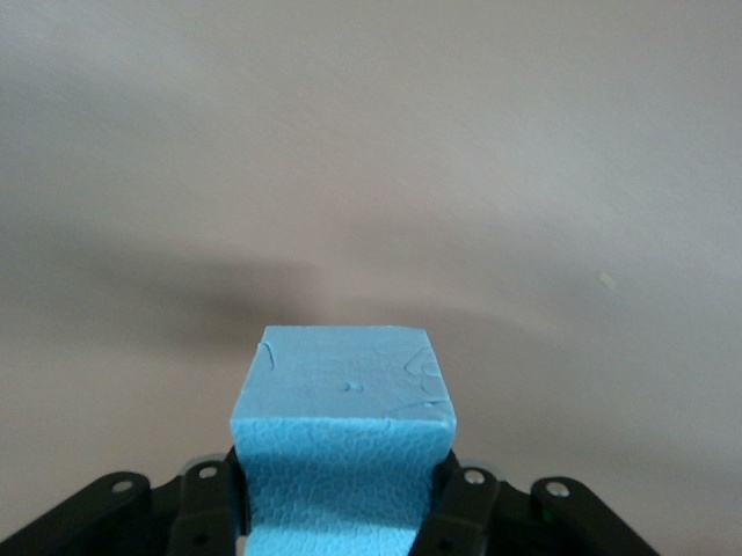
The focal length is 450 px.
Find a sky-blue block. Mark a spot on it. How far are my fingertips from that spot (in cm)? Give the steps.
Where the fingertips would meet: pixel (346, 452), depth ~ 16.4 cm
Sky-blue block: pixel (343, 419), depth ~ 11.5 cm
Forward = object depth - fingertip depth = 11.5 - 16.4 = -4.9 cm
Right of the fingertips ~ 0.2 cm
Down from the fingertips ~ -2.7 cm
Distance = sqrt(forward**2 + right**2 + down**2) = sqrt((-4.9)**2 + 0.2**2 + (-2.7)**2) = 5.6 cm
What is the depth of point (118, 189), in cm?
23.5
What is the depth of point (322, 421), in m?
0.115
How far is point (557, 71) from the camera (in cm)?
24.5
